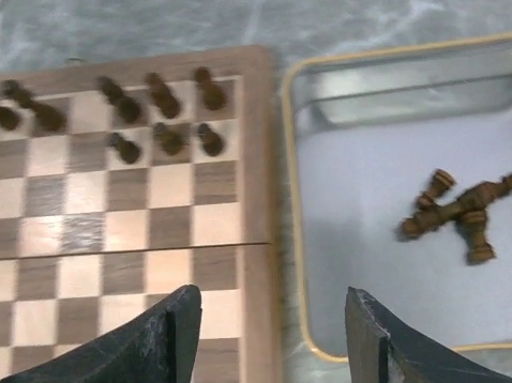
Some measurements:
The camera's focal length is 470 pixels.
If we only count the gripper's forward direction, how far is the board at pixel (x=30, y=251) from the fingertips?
0.12 metres
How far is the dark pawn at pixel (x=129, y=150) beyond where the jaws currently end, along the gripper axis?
0.16 metres
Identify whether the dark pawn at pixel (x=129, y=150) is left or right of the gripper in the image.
Left
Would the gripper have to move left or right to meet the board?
Left
